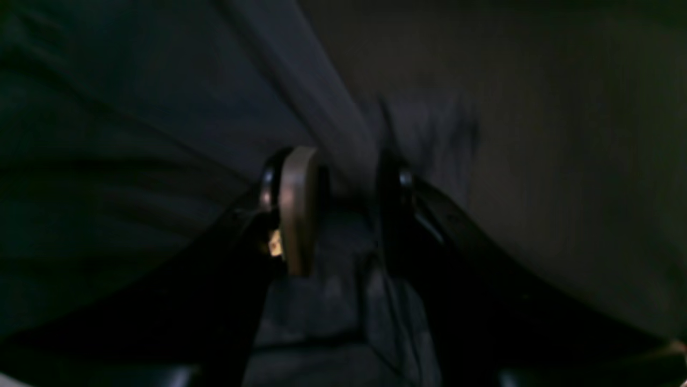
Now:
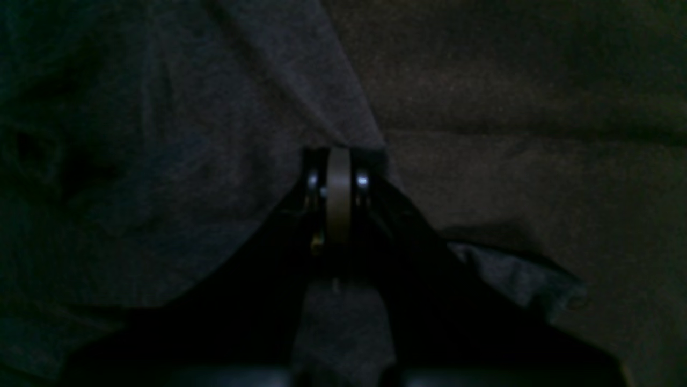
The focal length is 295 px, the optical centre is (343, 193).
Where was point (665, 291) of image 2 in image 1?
[584, 158]
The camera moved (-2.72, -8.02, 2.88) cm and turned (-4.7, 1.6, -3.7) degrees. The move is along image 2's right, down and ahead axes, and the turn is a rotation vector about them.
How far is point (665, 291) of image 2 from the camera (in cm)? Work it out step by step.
Same point in image 1: (584, 158)
Lens distortion: too large to triangulate
Estimated depth ≈ 15.6 cm
